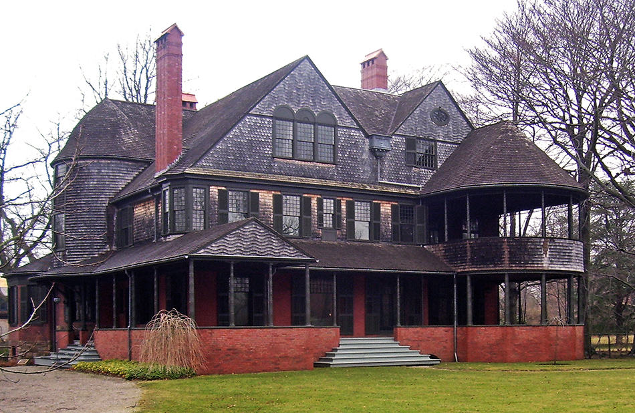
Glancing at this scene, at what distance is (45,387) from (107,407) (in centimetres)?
580

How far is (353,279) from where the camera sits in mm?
32188

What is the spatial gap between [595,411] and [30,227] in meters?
11.3

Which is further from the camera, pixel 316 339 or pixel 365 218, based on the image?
pixel 365 218

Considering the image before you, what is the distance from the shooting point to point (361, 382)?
72.2ft

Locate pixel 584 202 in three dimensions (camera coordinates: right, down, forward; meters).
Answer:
(10.33, -0.17, 33.00)

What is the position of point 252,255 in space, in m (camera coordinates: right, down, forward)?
(-2.00, 1.51, 26.14)

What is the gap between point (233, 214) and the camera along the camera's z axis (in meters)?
30.1

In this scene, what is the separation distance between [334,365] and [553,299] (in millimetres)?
54274

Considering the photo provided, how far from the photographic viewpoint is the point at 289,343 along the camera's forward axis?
2672cm

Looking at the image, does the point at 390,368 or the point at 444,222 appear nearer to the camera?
the point at 390,368

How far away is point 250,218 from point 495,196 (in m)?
11.7

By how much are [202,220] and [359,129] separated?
789 cm

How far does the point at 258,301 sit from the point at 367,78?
51.5 ft

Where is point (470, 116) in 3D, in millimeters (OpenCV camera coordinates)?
(7807, -4595, 43594)

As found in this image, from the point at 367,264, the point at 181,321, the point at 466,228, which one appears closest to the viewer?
the point at 181,321

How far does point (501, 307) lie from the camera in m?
55.4

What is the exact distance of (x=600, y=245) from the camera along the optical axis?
122 feet

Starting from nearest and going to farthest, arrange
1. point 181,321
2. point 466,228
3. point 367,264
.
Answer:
point 181,321 < point 367,264 < point 466,228

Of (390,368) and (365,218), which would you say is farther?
(365,218)

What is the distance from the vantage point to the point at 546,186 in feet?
101

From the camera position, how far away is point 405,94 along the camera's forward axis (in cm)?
3847

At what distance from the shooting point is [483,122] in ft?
137
